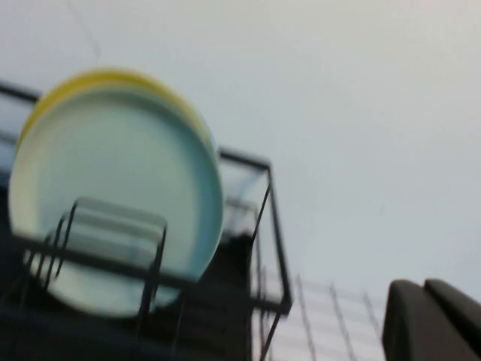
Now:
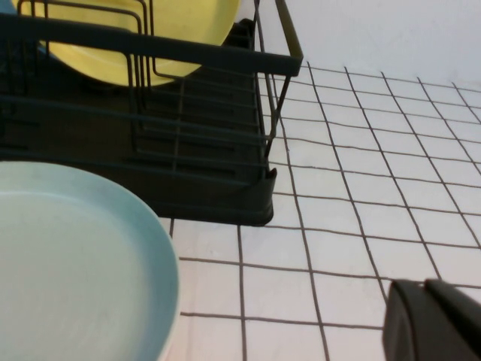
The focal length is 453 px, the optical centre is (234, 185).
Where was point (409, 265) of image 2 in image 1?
out of view
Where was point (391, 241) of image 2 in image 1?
out of view
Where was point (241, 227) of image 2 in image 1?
out of view
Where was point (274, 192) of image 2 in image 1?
out of view
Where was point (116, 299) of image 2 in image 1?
out of view
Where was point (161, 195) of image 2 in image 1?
out of view
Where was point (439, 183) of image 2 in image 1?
out of view
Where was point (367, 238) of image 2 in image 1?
out of view
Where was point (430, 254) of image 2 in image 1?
out of view
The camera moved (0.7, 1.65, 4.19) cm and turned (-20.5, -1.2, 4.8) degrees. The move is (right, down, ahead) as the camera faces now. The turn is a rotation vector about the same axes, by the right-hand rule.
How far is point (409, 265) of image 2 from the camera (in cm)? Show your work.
Match in image 1: out of view, so can't triangulate
Depth ≈ 34.4 cm
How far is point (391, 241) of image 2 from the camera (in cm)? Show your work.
Match in image 1: out of view, so can't triangulate
Depth ≈ 35.9 cm
